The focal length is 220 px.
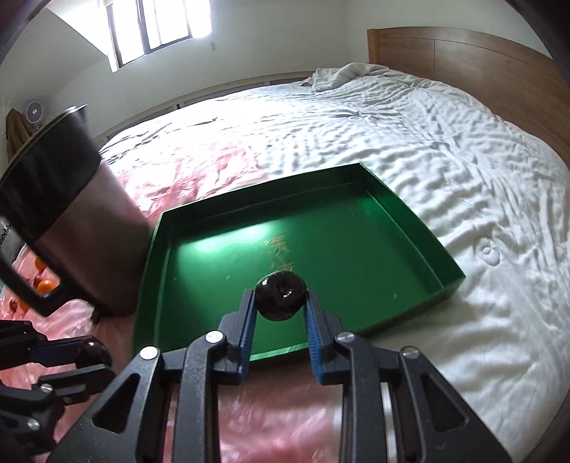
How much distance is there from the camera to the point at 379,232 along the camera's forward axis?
9.44 inches

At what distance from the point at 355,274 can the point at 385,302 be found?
43 millimetres

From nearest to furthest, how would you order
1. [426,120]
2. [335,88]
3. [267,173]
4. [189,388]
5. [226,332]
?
[189,388] → [226,332] → [267,173] → [426,120] → [335,88]

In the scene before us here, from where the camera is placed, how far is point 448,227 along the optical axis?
8.59 inches

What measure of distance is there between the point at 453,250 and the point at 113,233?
37.4 centimetres

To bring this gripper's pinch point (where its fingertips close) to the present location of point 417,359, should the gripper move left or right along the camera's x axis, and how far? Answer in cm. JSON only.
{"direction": "right", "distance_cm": 5.0}

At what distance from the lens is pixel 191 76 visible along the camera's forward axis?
1370 mm

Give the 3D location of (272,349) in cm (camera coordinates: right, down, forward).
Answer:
(-0.5, 9.1, 16.5)

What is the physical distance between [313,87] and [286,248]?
41.64 inches

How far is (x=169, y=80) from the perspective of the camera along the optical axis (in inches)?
52.50

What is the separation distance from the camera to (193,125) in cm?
71.8

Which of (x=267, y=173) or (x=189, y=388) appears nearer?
(x=189, y=388)

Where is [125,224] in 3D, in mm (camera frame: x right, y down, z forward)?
(-168, -16, 198)

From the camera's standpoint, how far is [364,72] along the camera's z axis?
779 mm

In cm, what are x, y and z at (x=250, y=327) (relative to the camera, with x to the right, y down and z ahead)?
(-1.3, 4.0, 9.3)

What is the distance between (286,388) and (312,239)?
162 mm

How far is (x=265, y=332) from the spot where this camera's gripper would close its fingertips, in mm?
67

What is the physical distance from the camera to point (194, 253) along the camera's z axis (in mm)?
258

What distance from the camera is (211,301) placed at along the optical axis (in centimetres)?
20.7

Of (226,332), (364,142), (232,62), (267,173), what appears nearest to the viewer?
(226,332)

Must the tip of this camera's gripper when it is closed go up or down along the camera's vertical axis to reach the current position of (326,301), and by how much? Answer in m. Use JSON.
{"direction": "down", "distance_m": 0.021}

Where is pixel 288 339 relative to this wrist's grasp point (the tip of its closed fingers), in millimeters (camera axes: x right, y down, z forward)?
(7, 48, 40)

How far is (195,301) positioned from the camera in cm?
20.9

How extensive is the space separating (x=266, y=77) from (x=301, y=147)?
1640 mm

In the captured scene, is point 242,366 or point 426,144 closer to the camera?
point 242,366

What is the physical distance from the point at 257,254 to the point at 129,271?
0.15 meters

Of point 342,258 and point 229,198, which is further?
point 229,198
